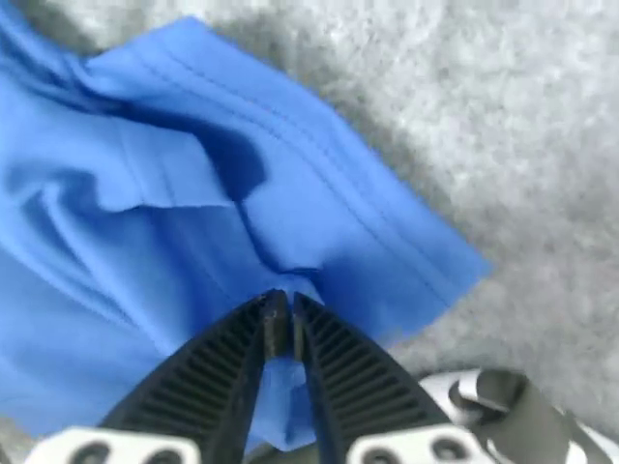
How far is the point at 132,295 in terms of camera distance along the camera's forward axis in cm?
11.0

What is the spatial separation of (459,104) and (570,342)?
8.9cm

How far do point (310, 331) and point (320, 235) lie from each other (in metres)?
0.029

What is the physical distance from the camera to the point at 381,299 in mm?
128

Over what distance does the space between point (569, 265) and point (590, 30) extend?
0.212ft

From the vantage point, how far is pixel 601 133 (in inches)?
4.35

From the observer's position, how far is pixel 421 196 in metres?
0.122

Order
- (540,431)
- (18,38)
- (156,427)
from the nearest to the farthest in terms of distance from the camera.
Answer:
(156,427)
(18,38)
(540,431)

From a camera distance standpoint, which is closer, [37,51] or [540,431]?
[37,51]

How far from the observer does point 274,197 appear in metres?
0.120

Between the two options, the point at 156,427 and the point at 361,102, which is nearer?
the point at 156,427

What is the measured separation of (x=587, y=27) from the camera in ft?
0.327

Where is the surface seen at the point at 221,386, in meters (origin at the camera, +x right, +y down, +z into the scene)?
(-0.020, 0.032, 0.092)

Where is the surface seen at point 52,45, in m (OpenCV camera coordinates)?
(-0.063, -0.044, 0.103)

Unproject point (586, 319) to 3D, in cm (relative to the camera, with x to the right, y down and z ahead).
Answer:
(8.5, 2.8, 13.9)

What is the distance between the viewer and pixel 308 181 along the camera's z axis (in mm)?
117

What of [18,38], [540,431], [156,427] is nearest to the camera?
[156,427]

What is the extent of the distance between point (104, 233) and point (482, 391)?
118 mm

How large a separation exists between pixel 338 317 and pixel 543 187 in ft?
0.216

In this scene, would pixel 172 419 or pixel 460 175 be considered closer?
pixel 172 419

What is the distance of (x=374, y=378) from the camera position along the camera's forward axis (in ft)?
0.303

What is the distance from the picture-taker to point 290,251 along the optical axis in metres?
0.126
